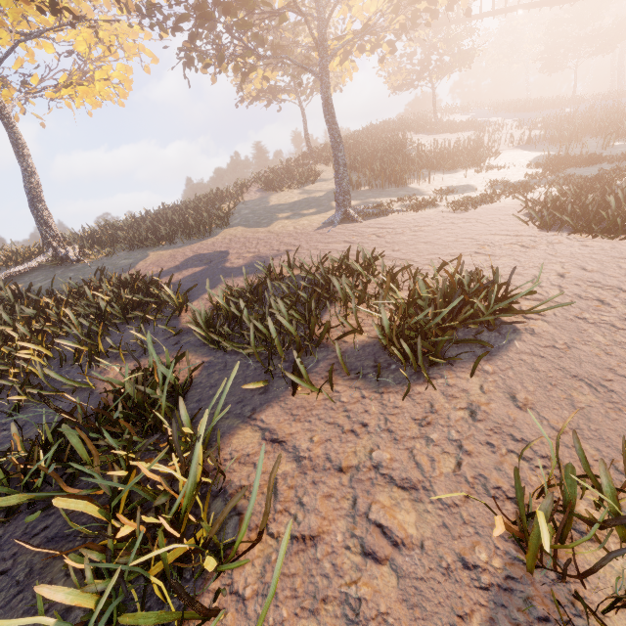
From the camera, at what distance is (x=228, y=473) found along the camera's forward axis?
3.78 meters

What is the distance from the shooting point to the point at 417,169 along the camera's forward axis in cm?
2339

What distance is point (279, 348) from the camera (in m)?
5.60

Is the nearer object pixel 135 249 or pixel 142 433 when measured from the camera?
pixel 142 433

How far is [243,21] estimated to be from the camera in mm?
12328

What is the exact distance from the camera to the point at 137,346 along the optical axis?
23.9ft

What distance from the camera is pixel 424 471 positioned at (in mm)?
3523

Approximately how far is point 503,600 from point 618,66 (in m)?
72.3

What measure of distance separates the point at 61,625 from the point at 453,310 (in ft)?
19.8

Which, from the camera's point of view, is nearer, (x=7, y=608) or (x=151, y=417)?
(x=7, y=608)

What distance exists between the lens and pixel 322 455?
12.5 ft

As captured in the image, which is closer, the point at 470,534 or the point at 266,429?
the point at 470,534

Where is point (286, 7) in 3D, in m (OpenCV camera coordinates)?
(-1.24, -14.11, 14.45)

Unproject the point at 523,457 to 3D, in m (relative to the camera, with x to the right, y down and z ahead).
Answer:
(2.43, 1.66, 3.61)

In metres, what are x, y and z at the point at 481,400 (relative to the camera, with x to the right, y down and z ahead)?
(2.32, 1.20, 4.30)

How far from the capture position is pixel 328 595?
2668 mm

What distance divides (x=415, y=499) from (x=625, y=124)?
100 ft

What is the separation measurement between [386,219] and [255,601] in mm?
14202

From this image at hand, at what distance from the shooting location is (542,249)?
8.59 metres

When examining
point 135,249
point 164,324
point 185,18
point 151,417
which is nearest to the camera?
point 151,417

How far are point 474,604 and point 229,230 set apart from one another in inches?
690

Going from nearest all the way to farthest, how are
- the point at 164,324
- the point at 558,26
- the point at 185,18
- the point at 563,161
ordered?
the point at 164,324 < the point at 185,18 < the point at 563,161 < the point at 558,26

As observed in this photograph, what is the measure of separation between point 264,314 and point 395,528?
5.00m
